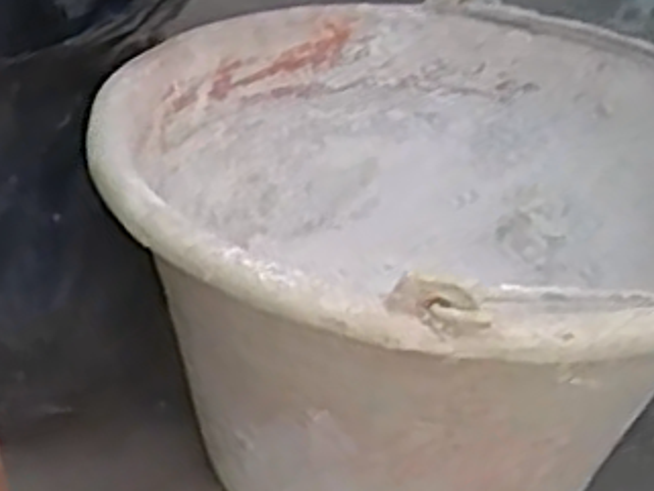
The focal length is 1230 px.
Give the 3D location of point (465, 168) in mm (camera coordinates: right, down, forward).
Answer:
(63, -35, 570)

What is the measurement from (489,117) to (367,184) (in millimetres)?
62

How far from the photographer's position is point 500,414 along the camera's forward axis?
39.2cm

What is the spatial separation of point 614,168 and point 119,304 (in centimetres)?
23.4

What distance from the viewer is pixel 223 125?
20.87 inches

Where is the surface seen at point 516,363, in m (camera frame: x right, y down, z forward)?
(0.055, 0.035, 0.364)

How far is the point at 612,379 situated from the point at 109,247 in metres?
0.195

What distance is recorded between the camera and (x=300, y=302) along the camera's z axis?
352mm

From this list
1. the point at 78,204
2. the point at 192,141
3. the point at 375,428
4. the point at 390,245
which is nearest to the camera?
the point at 375,428

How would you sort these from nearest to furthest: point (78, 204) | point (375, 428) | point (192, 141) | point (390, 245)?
point (375, 428) < point (78, 204) < point (192, 141) < point (390, 245)

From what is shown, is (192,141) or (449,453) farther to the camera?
(192,141)

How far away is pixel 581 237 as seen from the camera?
0.553 metres

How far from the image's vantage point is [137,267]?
461 mm

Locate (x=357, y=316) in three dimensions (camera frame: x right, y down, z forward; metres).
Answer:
(0.009, 0.020, 0.351)

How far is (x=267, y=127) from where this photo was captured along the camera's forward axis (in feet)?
1.803

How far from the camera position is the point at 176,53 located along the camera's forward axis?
50.4cm

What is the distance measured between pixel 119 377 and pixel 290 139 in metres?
0.137

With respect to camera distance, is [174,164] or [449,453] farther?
[174,164]

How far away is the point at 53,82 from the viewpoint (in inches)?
18.34

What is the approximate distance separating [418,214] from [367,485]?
0.556ft

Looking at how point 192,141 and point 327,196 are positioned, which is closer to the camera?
point 192,141

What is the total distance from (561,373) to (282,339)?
8.4cm

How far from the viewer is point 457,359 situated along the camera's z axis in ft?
1.188
